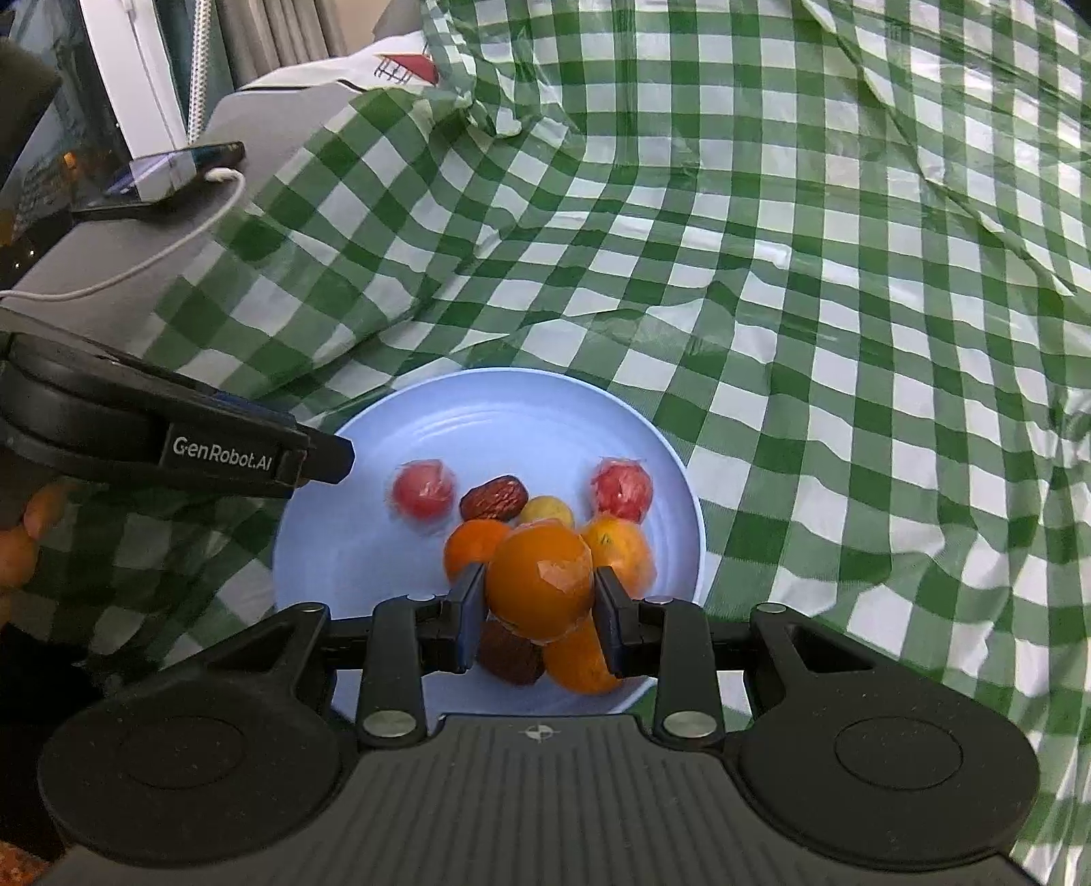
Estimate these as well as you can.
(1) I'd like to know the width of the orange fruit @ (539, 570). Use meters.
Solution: 0.032 meters
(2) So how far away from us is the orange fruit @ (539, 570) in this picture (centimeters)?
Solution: 12.9 centimeters
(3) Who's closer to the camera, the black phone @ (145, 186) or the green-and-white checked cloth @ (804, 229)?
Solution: the black phone
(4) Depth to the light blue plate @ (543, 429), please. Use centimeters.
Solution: 27.6 centimeters
